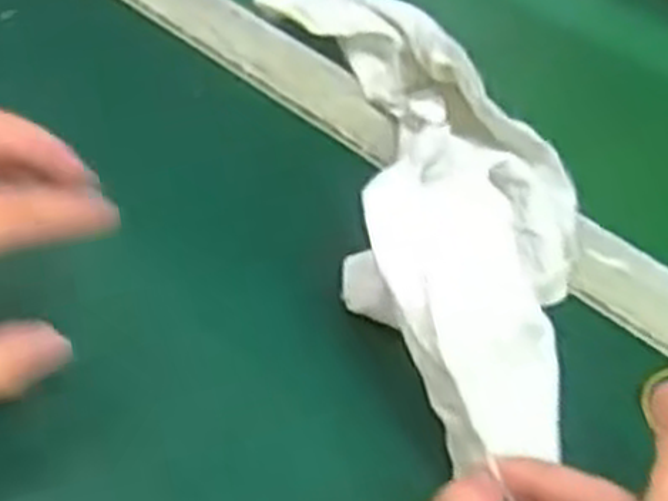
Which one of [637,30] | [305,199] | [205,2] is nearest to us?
[305,199]

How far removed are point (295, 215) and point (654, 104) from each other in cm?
24.0

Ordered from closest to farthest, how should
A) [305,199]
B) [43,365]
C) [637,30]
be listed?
[43,365], [305,199], [637,30]

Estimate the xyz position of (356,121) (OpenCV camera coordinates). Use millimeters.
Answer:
(10, -62, 521)

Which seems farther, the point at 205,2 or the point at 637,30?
the point at 637,30

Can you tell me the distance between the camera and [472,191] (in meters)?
0.414

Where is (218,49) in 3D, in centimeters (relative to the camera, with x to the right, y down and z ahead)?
(-5.9, -10.3, 54.2)

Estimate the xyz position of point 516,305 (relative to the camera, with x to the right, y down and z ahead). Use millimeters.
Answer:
(65, 19, 408)

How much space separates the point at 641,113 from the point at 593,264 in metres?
0.153

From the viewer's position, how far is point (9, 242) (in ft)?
1.136

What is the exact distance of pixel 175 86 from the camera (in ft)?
1.699

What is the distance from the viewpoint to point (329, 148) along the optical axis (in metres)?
0.499

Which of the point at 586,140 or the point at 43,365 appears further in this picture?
the point at 586,140

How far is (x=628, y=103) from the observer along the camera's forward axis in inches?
23.61

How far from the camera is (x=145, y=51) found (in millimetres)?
530

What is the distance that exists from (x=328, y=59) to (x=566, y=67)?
0.142 m

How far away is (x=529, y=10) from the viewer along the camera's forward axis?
628 mm

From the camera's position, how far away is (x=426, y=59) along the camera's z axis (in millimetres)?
485

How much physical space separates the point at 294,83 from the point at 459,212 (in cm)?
16.0

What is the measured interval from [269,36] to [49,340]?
0.248m

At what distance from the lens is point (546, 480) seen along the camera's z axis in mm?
362

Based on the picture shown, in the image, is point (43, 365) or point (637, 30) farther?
point (637, 30)

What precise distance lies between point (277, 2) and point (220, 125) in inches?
3.56
